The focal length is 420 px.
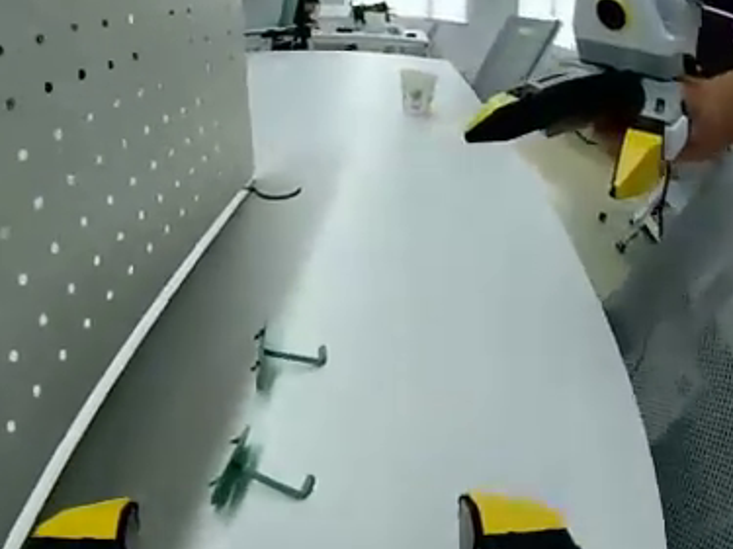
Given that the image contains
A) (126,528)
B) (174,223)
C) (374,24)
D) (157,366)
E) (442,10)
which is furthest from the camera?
(442,10)

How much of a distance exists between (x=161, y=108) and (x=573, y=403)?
1.106 ft

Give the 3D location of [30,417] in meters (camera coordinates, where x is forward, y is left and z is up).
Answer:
(0.144, 0.163, -0.068)

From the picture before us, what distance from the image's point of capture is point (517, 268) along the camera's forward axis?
14.04 inches

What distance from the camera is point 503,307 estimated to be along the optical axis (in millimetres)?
311

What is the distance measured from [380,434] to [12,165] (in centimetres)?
22.8

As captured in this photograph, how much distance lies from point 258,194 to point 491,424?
0.331m

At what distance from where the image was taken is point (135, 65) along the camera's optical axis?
202mm

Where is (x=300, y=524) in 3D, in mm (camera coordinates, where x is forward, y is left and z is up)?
(167, 28, -117)

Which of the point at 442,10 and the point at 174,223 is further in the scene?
the point at 442,10

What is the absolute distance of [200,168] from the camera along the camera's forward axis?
0.316 metres

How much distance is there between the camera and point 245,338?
0.262 meters

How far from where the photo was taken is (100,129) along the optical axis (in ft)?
0.599

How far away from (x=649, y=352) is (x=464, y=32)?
5.777 meters

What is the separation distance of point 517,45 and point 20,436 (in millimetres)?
1128

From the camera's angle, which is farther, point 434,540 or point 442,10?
point 442,10

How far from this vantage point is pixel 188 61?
0.265 metres

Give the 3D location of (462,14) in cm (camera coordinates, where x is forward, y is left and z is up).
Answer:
(470.7, -143.5, 350.2)

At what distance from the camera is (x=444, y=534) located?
0.555 ft

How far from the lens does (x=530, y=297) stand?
1.061ft

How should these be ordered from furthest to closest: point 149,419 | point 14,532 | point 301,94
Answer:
point 301,94 > point 149,419 > point 14,532

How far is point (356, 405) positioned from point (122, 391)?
5.70 inches

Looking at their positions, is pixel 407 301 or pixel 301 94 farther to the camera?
pixel 301 94
